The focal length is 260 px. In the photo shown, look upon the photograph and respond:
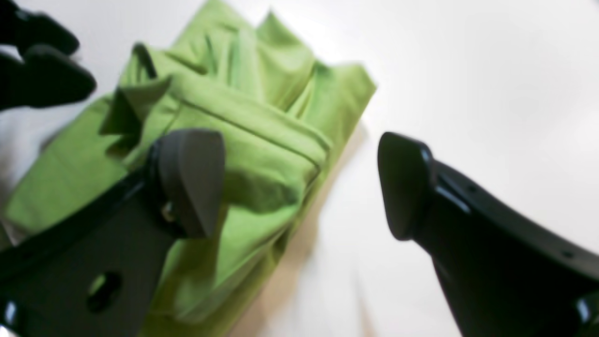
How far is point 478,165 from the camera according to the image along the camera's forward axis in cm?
21.1

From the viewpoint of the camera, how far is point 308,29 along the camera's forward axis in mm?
239

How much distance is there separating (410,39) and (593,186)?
0.663 ft

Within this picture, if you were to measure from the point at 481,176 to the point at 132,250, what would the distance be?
0.239 m

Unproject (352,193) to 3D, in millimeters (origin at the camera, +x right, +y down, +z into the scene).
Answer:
(40, 19, 197)

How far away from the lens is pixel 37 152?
0.189m

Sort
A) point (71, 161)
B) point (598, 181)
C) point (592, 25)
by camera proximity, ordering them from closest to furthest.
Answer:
point (71, 161) → point (598, 181) → point (592, 25)

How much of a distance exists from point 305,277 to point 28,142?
9.10 inches

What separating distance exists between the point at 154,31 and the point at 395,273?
28.3 centimetres

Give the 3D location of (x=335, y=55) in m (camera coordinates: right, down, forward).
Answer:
(0.032, -0.103, 0.233)

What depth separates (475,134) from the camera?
220mm

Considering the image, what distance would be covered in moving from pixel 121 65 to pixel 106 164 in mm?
102

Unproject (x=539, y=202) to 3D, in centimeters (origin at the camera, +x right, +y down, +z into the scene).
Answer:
(19.4, 2.7, 20.5)

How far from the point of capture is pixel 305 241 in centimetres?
18.4

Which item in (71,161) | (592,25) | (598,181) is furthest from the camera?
(592,25)

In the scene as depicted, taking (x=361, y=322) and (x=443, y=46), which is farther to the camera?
(x=443, y=46)

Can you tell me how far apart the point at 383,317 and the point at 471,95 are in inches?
7.96

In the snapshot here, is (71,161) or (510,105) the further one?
(510,105)

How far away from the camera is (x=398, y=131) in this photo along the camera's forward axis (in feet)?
0.705

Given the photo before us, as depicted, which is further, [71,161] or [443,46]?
[443,46]

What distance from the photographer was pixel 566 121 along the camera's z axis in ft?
0.755

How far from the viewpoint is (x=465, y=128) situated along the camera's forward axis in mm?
221

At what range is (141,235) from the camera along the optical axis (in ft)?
0.218
